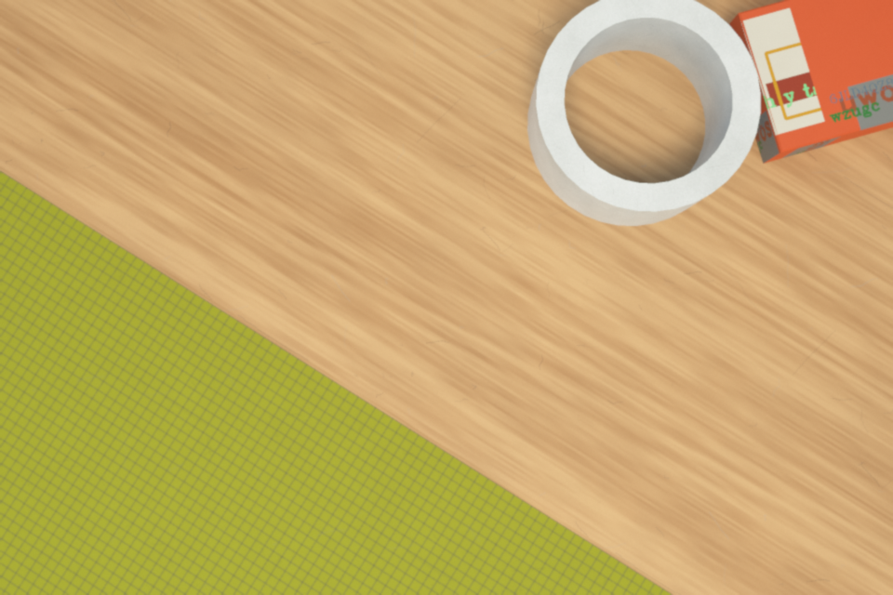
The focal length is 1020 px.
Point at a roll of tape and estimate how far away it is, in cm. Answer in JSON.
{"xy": [683, 47], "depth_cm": 48.2}
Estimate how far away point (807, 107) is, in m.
0.477
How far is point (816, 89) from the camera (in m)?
0.478
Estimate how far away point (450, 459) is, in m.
1.184
